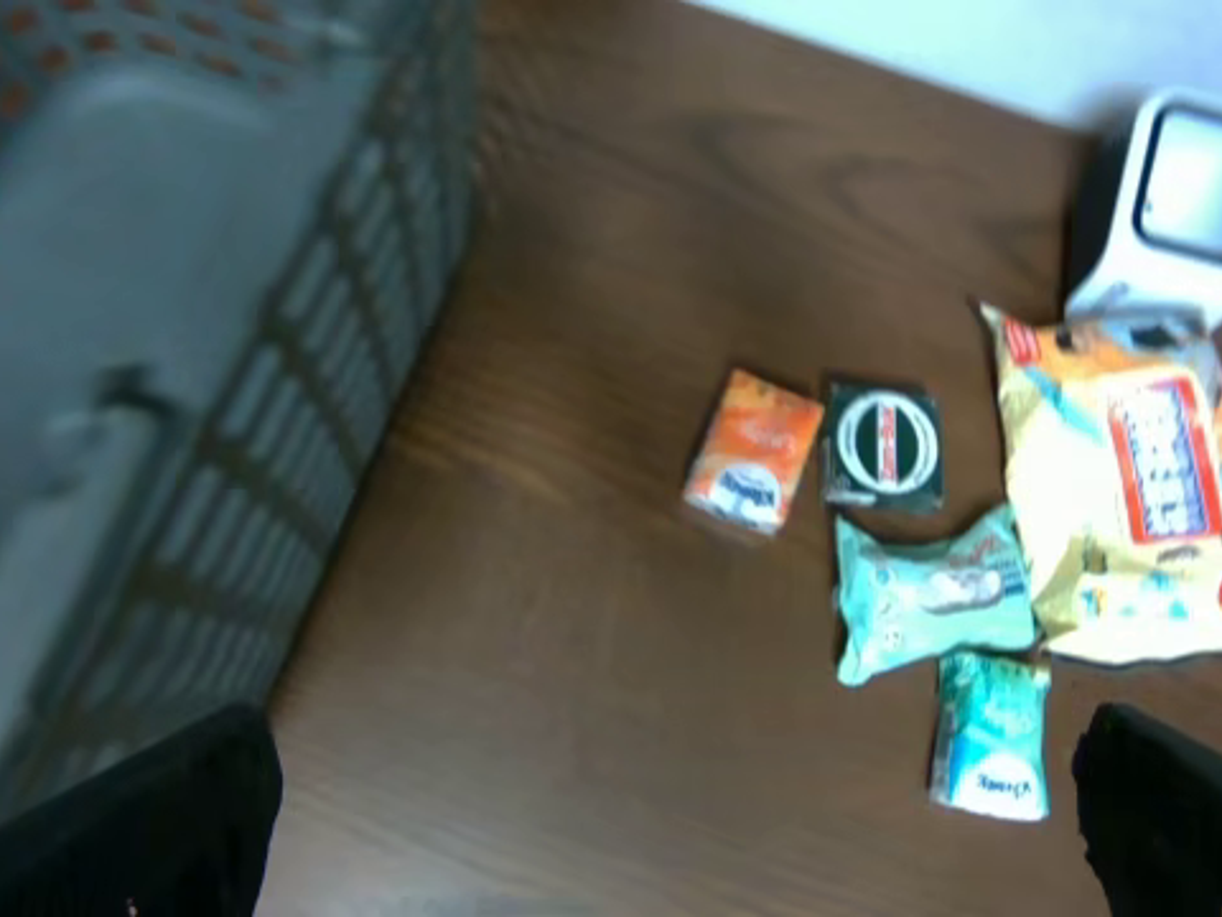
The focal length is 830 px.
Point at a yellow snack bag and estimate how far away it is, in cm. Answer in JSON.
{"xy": [1131, 482], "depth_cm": 43.2}
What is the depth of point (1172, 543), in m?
0.414
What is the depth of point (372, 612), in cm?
40.7
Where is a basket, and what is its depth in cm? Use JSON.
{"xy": [164, 174], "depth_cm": 42.2}
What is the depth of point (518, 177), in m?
0.489
